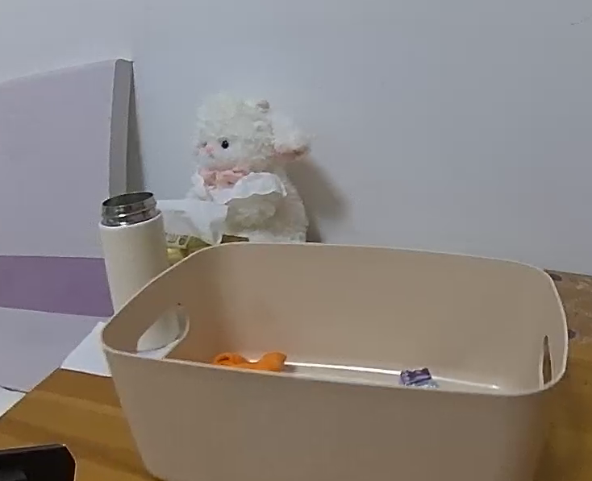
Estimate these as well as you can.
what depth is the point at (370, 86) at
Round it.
Roughly 30 inches from the viewpoint.
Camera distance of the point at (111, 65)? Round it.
I'd estimate 33 inches.
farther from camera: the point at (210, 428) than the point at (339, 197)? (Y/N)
N
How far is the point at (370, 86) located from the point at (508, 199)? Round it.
Straight line: 9 inches.
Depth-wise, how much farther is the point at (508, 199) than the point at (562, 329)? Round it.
16 inches behind.
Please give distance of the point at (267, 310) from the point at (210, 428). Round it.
I get 8 inches.
